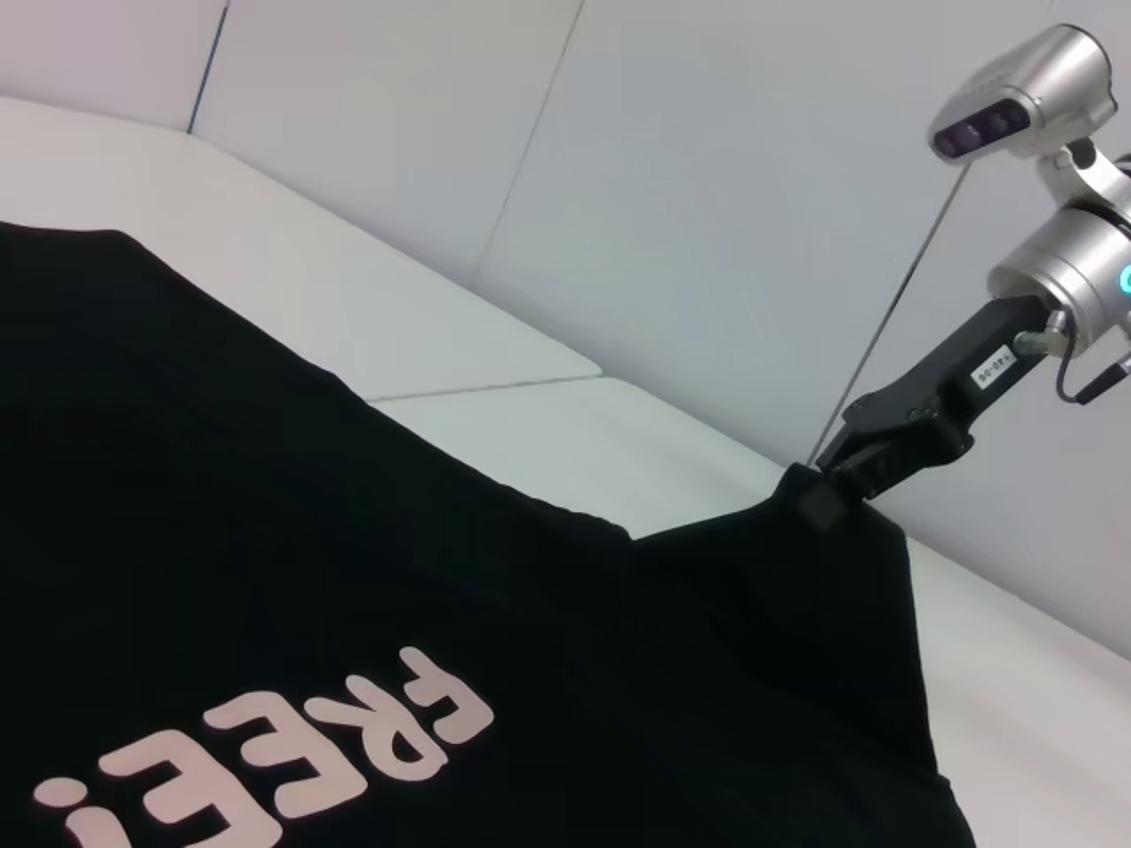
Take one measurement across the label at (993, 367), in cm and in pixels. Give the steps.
Physical span ≈ 2.3 cm
Endpoints: (977, 382), (1012, 352)
Span in the image = √((1012 − 977)² + (382 − 352)²) = 46 px
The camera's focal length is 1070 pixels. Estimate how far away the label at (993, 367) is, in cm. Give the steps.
Depth = focal length × physical span ÷ span in the image = 1070 × 2.3 ÷ 46 = 53.5 cm
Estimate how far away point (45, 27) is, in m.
0.944
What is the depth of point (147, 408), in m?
0.516
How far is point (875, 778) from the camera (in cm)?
46.1
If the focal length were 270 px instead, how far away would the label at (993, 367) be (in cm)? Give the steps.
Depth = focal length × physical span ÷ span in the image = 270 × 2.3 ÷ 46 = 13.5 cm
